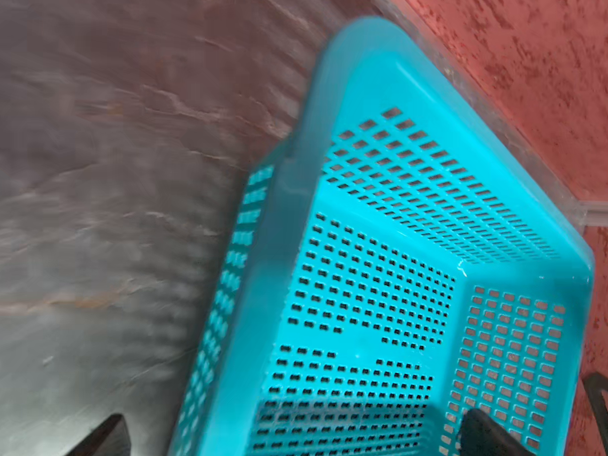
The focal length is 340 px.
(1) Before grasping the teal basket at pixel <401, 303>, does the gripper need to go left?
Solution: no
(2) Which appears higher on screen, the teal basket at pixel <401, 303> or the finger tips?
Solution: The teal basket at pixel <401, 303> is higher in the image.
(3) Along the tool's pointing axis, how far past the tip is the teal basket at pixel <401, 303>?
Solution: Estimated 185 millimeters.
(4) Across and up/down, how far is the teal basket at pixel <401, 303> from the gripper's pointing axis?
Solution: The gripper should go 96 millimeters to the right and 101 millimeters down.
